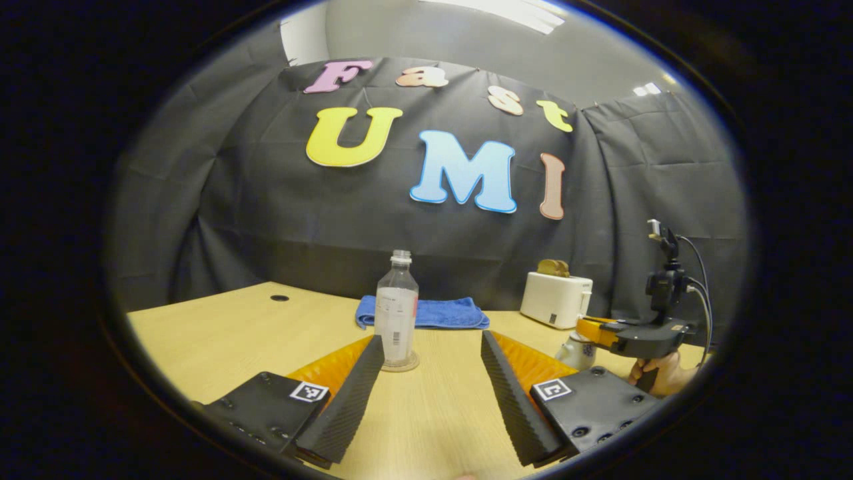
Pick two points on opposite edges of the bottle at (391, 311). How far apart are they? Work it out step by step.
True span ~ 6.1 cm
Endpoints: (375, 311), (416, 311)
Span in the image = 416 - 375 = 41 px
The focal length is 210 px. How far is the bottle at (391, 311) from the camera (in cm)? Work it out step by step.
Distance from the camera = focal length * true span / span in the image = 210 * 6.1 / 41 = 31.2 cm
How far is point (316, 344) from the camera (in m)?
0.32
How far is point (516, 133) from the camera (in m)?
0.73
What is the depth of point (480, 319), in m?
0.53
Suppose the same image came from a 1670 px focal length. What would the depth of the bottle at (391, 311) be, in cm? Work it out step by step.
Distance from the camera = focal length * true span / span in the image = 1670 * 6.1 / 41 = 248.5 cm
